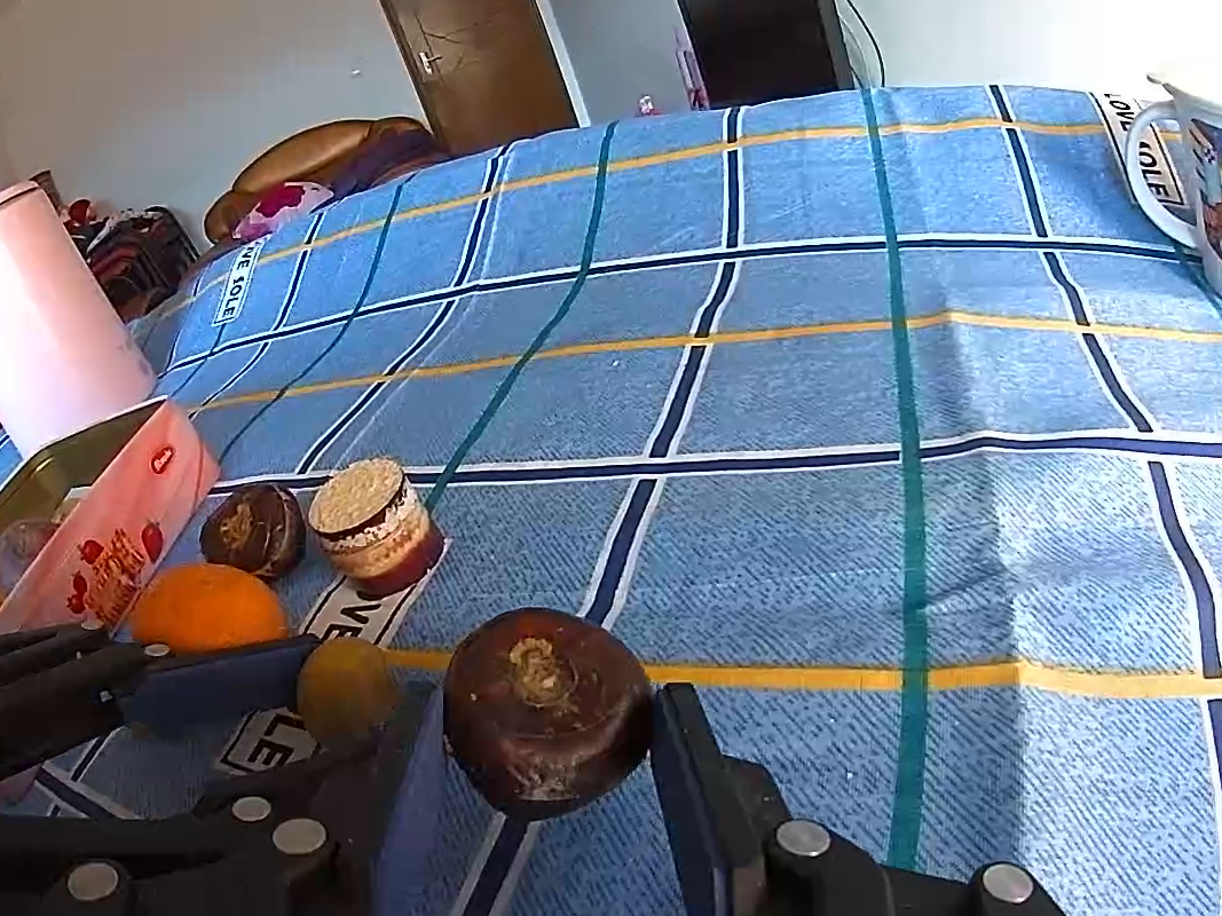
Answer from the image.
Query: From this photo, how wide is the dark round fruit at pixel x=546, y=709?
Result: 1.4 in
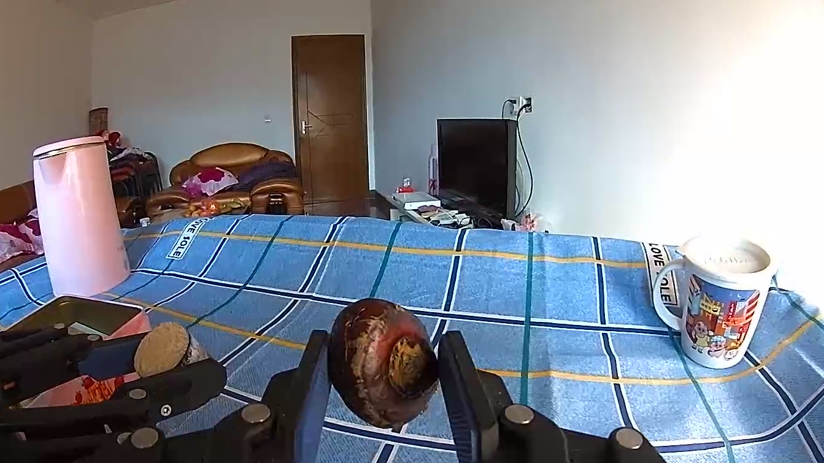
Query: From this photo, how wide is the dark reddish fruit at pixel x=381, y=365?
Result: 1.3 in
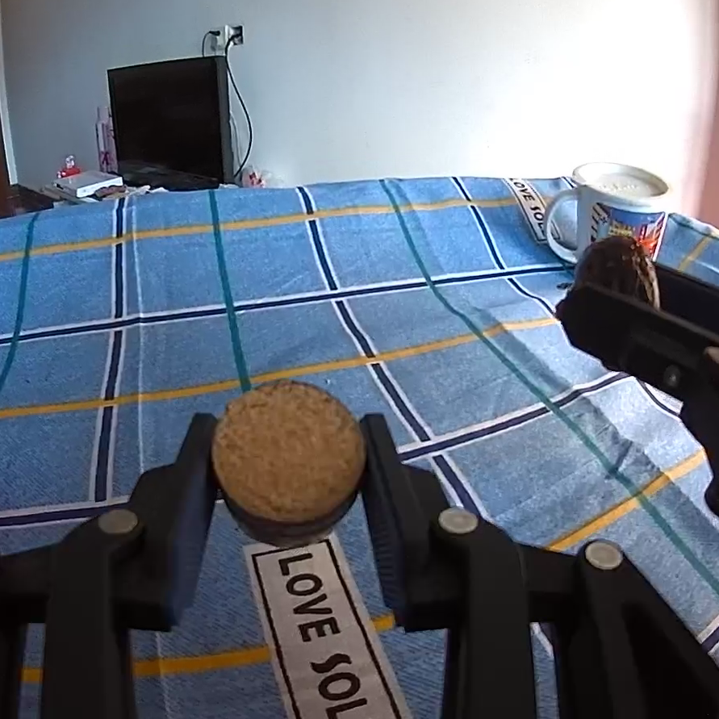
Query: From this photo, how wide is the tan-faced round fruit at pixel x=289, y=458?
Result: 1.3 in
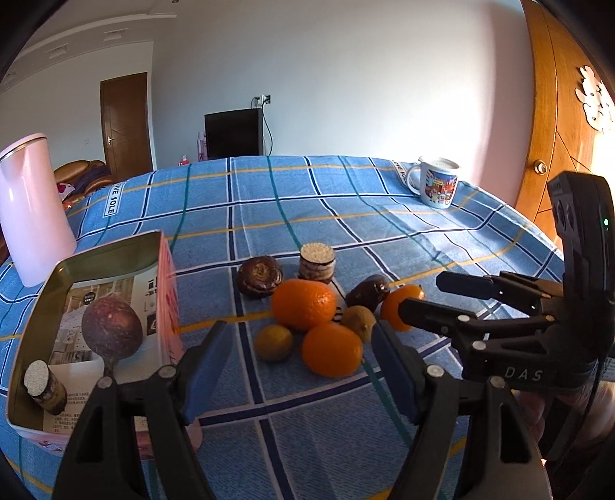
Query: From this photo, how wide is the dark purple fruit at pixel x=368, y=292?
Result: 0.9 in
